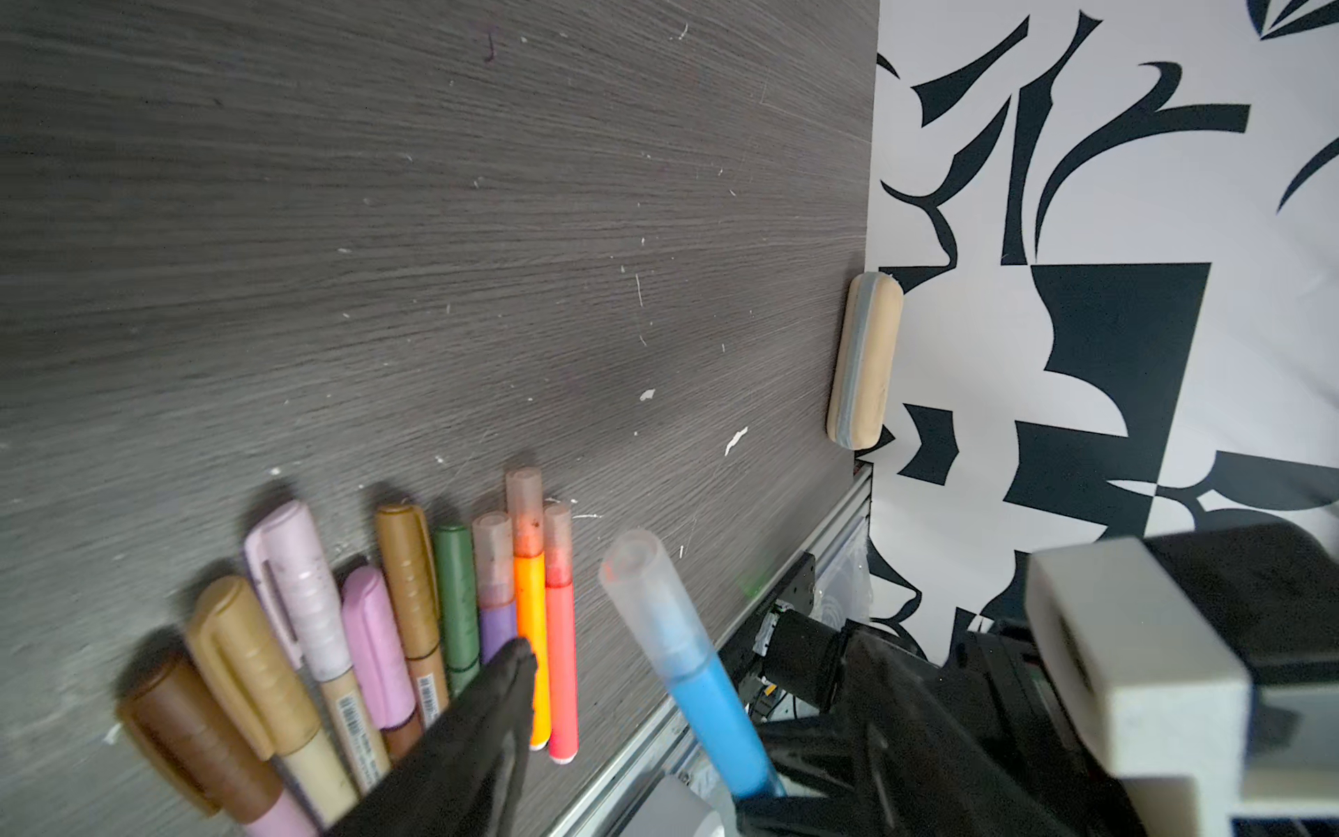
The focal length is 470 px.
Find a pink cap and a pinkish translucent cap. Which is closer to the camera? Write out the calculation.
Pink cap: pixel (369, 617), depth ≈ 16.1 cm
Pinkish translucent cap: pixel (523, 480), depth ≈ 20.6 cm
Compare the depths: 16.1 < 20.6
Closer: pink cap
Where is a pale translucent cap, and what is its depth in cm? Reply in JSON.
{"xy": [495, 573], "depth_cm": 20.0}
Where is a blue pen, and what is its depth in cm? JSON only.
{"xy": [722, 727], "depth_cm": 12.7}
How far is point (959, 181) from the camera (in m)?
0.53
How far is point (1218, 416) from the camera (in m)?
0.45
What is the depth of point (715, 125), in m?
0.29
